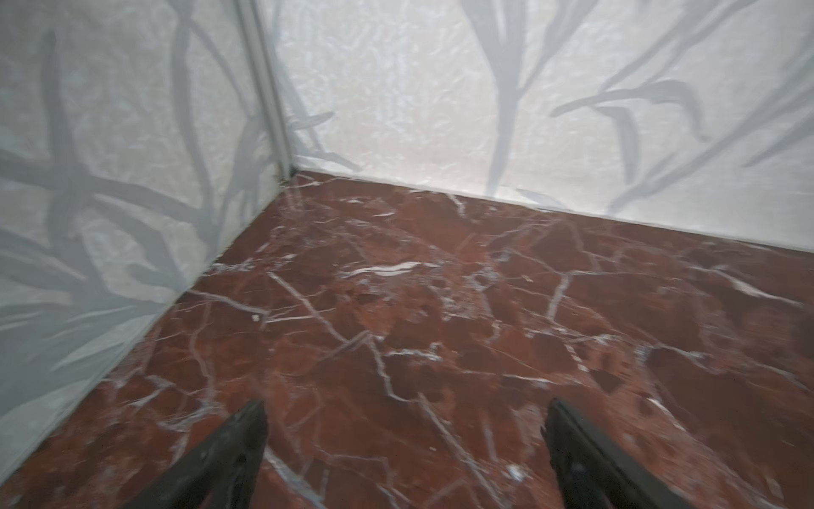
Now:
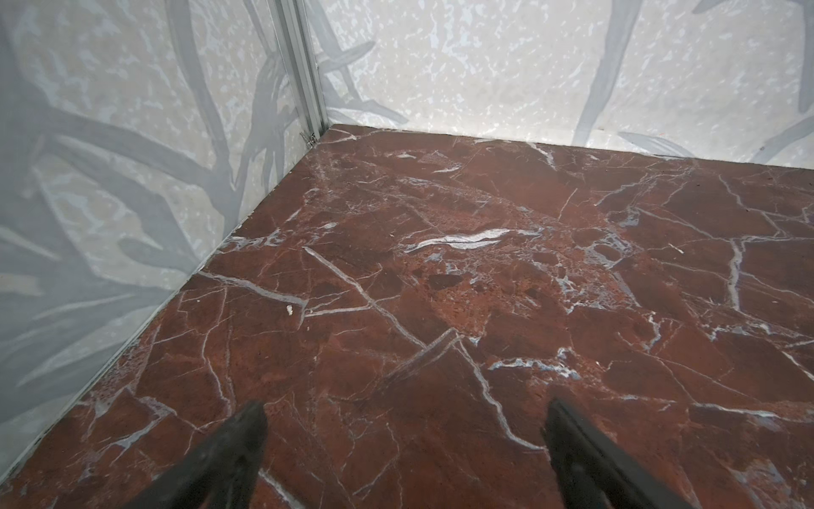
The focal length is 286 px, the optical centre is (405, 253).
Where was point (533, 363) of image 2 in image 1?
[415, 352]
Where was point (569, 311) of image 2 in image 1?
[445, 319]
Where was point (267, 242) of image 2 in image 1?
[241, 268]
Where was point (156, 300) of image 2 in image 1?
[150, 311]
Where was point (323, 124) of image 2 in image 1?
[293, 167]
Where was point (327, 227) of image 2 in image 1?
[288, 257]
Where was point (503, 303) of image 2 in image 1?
[404, 314]
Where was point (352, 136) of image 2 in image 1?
[315, 182]
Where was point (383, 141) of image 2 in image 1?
[339, 187]
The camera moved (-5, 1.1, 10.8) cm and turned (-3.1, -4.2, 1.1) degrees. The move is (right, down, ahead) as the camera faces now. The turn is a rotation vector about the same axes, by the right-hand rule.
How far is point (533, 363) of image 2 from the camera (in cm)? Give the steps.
Same point in image 1: (415, 352)
Lens distortion: small
Without the rotation = (415, 352) rotated by (3.1, 4.2, -1.1) degrees = (437, 335)
Shift in x = 437 - 533 = -96 px
Pixels from centre = 437 - 405 = 32 px
Depth = (focal length * move right - pixels from centre * move ahead) / shift = (286 * (-5) - 32 * 10.8) / (-96) = (-1430 - 345.6) / (-96) = -1775.6 / (-96) = 18.5 cm
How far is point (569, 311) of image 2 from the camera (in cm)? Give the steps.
Same point in image 1: (445, 319)
Lens distortion: small
Without the rotation = (445, 319) rotated by (3.1, 4.2, -1.1) degrees = (467, 303)
Shift in x = 467 - 569 = -102 px
Pixels from centre = 467 - 405 = 62 px
Depth = (focal length * move right - pixels from centre * move ahead) / shift = (286 * (-5) - 62 * 10.8) / (-102) = (-1430 - 669.6) / (-102) = -2099.6 / (-102) = 20.6 cm
